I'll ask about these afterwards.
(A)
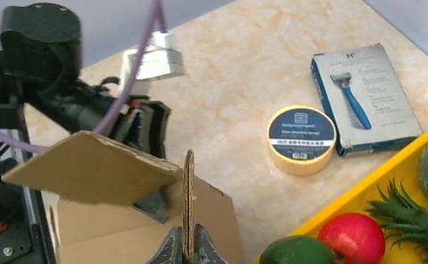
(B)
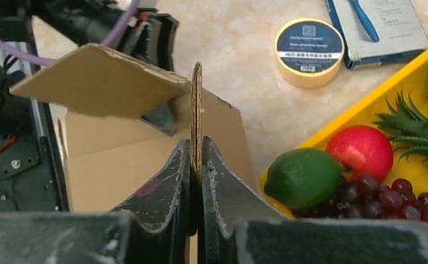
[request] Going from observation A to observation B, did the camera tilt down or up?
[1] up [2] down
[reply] 2
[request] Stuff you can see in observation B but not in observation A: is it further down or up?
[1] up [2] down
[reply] 2
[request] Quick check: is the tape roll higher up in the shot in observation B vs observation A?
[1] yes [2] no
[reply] 1
